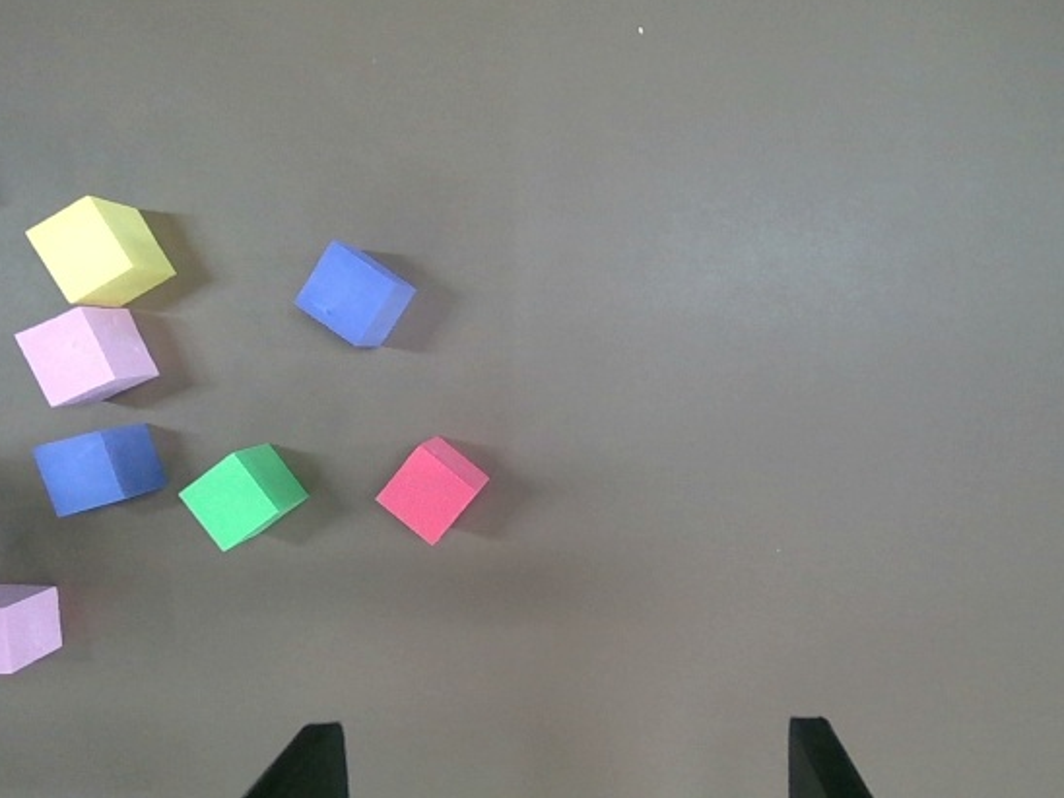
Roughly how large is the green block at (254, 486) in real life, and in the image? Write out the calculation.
Physical size: about 8.0 cm
Opposite edges: (202, 524), (284, 465)
Apparent size = sqrt((284 - 202)^2 + (524 - 465)^2) = 101 px
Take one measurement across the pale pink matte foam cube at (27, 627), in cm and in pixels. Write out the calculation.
Physical size: about 6.9 cm
Opposite edges: (27, 585), (27, 665)
Apparent size = 665 - 585 = 80 px
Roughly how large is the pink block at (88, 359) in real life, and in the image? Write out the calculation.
Physical size: about 7.2 cm
Opposite edges: (67, 311), (105, 396)
Apparent size = sqrt((105 - 67)^2 + (396 - 311)^2) = 93 px
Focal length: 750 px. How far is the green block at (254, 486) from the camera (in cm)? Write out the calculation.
Depth = focal length * physical size / apparent size = 750 * 8.0 / 101 = 59.4 cm
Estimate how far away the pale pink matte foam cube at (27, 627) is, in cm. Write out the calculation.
Depth = focal length * physical size / apparent size = 750 * 6.9 / 80 = 64.7 cm
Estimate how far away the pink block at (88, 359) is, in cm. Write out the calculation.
Depth = focal length * physical size / apparent size = 750 * 7.2 / 93 = 58.1 cm
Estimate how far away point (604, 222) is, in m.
0.63
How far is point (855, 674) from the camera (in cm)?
68.7
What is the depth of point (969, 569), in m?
0.67
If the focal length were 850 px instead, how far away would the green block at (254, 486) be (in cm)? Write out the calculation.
Depth = focal length * physical size / apparent size = 850 * 8.0 / 101 = 67.3 cm
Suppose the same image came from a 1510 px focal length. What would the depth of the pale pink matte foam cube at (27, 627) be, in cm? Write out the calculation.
Depth = focal length * physical size / apparent size = 1510 * 6.9 / 80 = 130.2 cm
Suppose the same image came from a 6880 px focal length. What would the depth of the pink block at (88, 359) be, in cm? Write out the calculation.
Depth = focal length * physical size / apparent size = 6880 * 7.2 / 93 = 532.6 cm
